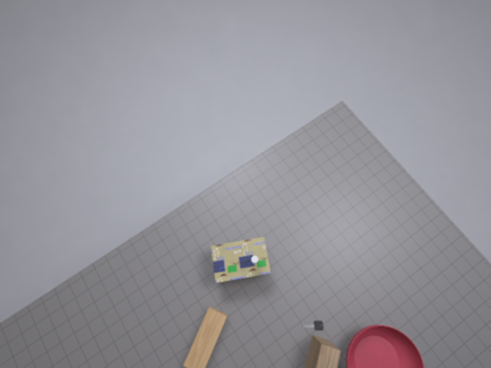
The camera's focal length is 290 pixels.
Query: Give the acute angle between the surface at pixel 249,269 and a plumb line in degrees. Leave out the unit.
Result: 90
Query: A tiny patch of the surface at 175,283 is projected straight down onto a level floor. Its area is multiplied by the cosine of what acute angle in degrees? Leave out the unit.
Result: 0
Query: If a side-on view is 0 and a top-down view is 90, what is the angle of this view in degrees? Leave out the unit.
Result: 73
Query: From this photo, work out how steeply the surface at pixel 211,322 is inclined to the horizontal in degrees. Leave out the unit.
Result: 0
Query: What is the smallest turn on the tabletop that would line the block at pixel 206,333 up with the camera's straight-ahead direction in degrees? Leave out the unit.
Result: 28
